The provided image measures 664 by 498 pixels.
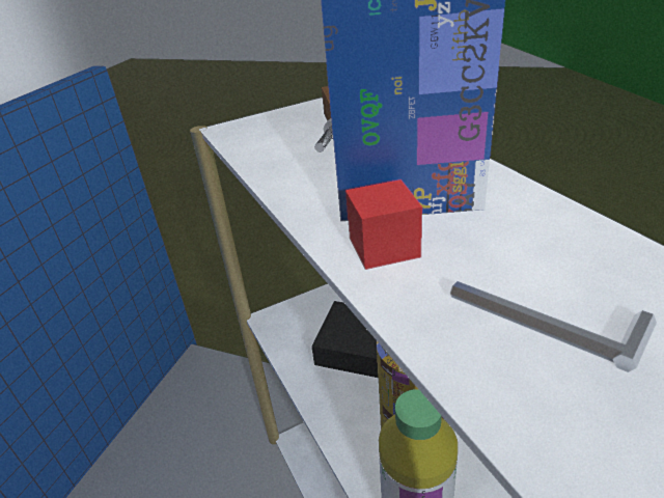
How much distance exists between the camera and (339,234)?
1.017ft

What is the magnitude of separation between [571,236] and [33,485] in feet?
2.244

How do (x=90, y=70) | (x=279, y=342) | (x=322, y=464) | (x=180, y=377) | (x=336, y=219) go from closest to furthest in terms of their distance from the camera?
1. (x=336, y=219)
2. (x=279, y=342)
3. (x=90, y=70)
4. (x=322, y=464)
5. (x=180, y=377)

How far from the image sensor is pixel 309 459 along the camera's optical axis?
27.74 inches

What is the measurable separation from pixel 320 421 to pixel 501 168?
0.909 ft

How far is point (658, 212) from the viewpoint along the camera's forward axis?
2481mm

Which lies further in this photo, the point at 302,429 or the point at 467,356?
the point at 302,429

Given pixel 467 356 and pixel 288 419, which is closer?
pixel 467 356

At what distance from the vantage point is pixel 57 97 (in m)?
0.594

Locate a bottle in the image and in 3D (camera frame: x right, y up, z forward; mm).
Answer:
(417, 451), at (55, -131, 334)

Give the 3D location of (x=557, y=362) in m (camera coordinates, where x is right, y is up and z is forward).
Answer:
(0.094, -0.048, 0.217)

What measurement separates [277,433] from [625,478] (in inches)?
24.00

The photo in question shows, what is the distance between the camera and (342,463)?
17.37 inches

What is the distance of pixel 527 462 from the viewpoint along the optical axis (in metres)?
0.181

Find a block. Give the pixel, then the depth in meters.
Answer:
[384,223], 0.266 meters

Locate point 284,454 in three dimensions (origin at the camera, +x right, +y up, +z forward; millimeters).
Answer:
(-65, -284, 713)

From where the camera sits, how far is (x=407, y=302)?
25.5 centimetres

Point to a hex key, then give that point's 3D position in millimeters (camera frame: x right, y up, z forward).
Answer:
[563,331], at (99, -35, 222)

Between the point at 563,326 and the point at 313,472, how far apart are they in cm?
54.9

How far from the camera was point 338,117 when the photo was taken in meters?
0.283

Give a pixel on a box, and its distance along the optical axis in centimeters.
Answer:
(344, 343), 51.6 centimeters
